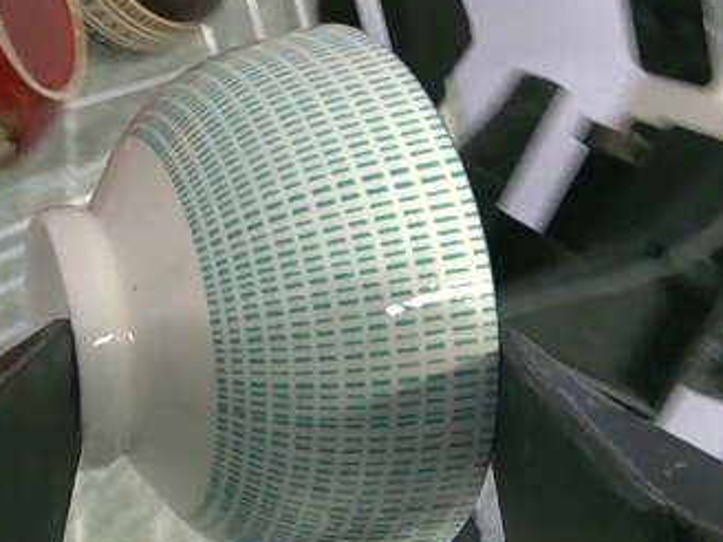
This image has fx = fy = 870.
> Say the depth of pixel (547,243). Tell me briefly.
302 millimeters.
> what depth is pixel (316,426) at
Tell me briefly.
It's roughly 133 millimeters from the lens.
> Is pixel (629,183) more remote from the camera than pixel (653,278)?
yes
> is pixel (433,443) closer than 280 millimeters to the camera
yes
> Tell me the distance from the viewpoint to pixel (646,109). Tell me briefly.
I'd say 299 millimeters.
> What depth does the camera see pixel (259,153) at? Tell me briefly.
136 millimeters.
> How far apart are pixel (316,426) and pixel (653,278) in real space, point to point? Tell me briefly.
Roughly 128 millimeters in a straight line.
